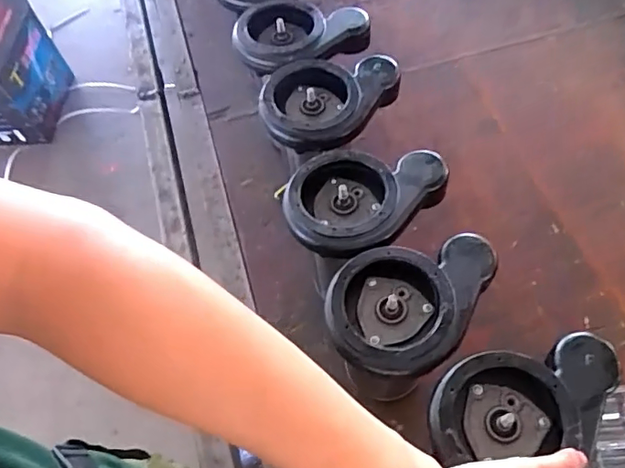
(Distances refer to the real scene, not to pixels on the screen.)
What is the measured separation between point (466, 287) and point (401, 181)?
0.133m

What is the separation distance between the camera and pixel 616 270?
656 millimetres

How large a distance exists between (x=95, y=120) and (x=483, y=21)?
153.0 cm

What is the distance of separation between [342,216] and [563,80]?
0.559m

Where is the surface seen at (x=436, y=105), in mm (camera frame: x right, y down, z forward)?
(200, -203, 823)

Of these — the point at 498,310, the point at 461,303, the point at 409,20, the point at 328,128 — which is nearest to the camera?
the point at 461,303

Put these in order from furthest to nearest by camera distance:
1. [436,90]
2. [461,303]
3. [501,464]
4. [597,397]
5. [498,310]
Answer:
[436,90], [498,310], [461,303], [597,397], [501,464]

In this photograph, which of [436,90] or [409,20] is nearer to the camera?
[436,90]

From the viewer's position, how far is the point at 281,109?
2.000 ft

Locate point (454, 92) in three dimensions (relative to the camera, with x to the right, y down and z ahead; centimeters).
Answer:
(23.3, -22.9, 84.4)

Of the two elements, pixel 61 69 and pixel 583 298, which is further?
pixel 61 69

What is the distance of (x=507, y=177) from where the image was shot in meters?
0.738

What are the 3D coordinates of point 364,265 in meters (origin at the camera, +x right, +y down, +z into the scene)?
(0.050, 0.030, 0.483)

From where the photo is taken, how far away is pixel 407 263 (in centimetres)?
48.0

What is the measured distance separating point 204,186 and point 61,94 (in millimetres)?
1477

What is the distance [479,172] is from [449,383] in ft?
1.365

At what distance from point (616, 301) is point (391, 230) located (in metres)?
0.347

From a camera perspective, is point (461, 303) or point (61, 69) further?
point (61, 69)

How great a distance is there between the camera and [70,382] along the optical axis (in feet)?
2.240

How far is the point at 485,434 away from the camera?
410 mm

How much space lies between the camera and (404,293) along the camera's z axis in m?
0.486

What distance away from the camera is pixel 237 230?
756 mm

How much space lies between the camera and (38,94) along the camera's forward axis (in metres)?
1.885
